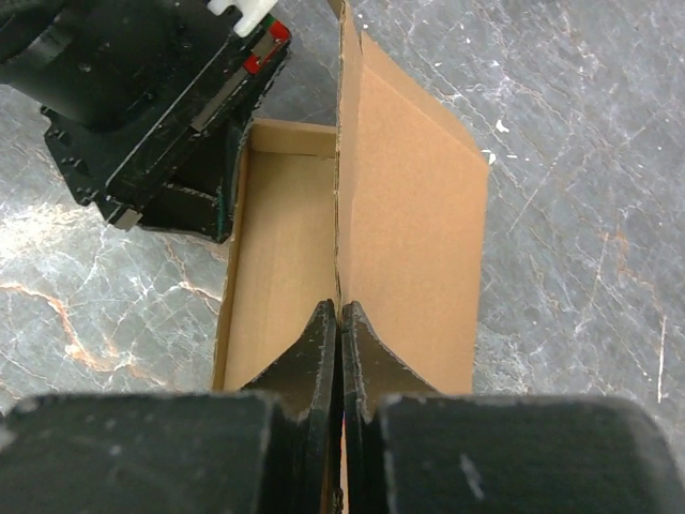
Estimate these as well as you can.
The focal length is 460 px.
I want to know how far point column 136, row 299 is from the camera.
254 millimeters
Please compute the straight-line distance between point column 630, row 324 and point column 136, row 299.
358 millimeters
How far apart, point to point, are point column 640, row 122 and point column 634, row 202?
67 millimeters
